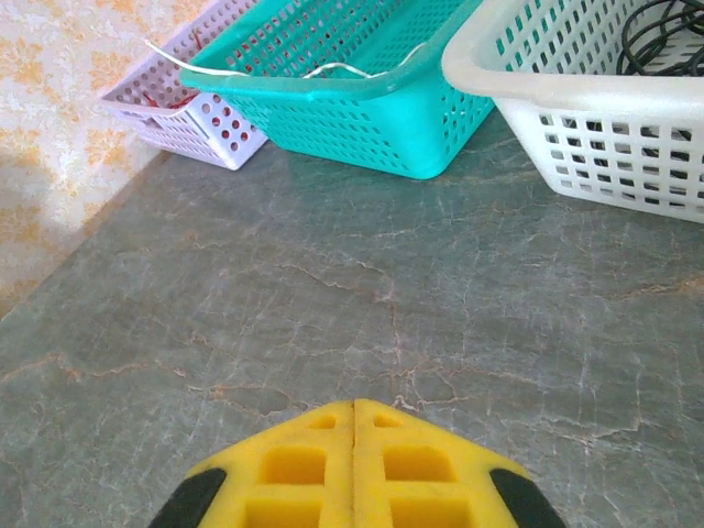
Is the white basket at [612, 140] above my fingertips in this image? yes
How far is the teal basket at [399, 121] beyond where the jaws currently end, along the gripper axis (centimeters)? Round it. 19 cm
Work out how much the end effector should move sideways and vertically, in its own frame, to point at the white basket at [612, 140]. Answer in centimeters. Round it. 11 cm to the right and 4 cm up
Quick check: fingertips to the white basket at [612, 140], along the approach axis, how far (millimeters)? 116 mm
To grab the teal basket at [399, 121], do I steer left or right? right
